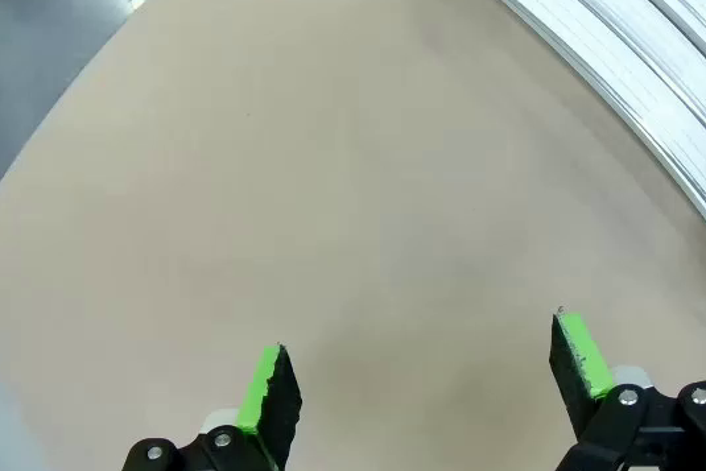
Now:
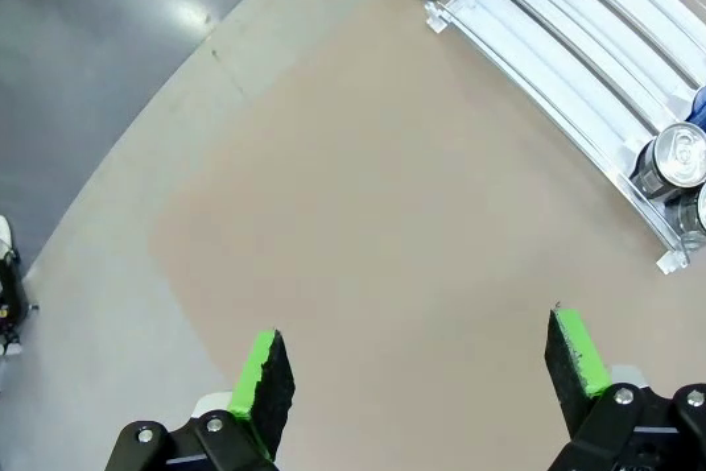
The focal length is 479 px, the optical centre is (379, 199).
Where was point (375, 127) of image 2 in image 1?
[258, 98]
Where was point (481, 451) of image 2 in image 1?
out of view
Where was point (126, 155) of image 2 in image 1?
[38, 150]
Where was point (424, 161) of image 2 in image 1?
[343, 163]
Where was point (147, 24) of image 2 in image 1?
[70, 4]
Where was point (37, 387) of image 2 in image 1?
out of view
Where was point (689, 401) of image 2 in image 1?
on the gripper
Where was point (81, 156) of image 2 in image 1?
out of view
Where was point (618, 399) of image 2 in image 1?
on the gripper
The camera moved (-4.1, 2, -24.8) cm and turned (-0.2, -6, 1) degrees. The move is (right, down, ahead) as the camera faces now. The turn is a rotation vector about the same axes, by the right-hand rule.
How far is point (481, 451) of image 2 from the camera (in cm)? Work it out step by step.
Same point in image 1: out of view, so can't triangulate
Depth by eye ≈ 45.4 cm
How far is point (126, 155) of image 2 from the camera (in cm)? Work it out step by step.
Same point in image 1: (38, 150)
Lens distortion: too large to triangulate
Depth by eye ≈ 185.7 cm
